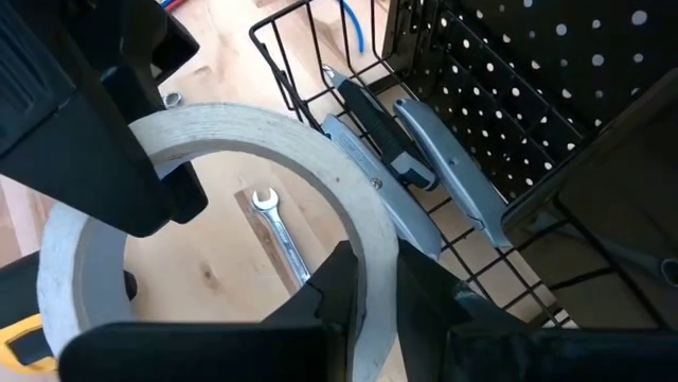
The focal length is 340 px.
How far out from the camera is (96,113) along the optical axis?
82mm

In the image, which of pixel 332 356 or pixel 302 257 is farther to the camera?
pixel 302 257

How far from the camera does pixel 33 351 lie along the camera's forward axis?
0.204m

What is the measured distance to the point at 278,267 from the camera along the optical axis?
0.292m

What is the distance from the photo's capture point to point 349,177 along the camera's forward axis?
0.091 metres

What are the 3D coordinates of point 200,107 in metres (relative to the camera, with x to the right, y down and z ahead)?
(-0.037, -0.022, 0.089)

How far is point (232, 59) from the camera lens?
0.383 m

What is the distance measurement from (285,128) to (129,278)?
250mm

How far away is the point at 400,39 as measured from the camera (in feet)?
1.034

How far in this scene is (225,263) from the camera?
0.961ft

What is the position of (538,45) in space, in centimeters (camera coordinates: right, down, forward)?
(11.9, -8.9, 20.4)

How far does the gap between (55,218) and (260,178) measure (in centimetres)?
23.4

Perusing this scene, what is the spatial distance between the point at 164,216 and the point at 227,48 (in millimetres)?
352

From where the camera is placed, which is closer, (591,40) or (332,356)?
(332,356)

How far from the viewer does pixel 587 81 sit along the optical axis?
0.190 metres

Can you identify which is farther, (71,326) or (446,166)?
(446,166)

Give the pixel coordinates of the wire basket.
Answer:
[319, 64]

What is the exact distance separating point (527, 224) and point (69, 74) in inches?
6.94
